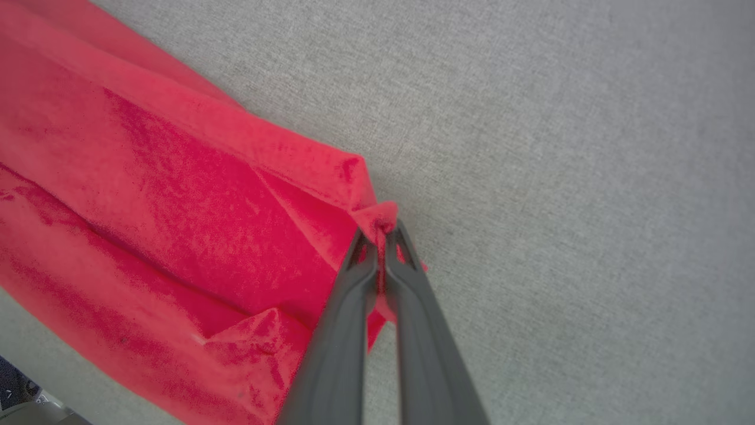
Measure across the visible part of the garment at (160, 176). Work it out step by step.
Real size ≈ 17.1 cm
Endpoints: (67, 342), (212, 85)
Apparent size = √((212 - 67)² + (342 - 85)²) = 295 px
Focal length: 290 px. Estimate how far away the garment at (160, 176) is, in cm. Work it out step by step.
Distance = focal length × real size / apparent size = 290 × 17.1 / 295 = 16.8 cm
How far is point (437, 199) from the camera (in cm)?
16.2
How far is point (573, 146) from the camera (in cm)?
16.5
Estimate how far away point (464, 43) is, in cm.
17.1
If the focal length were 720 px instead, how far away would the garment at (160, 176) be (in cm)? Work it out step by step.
Distance = focal length × real size / apparent size = 720 × 17.1 / 295 = 41.7 cm
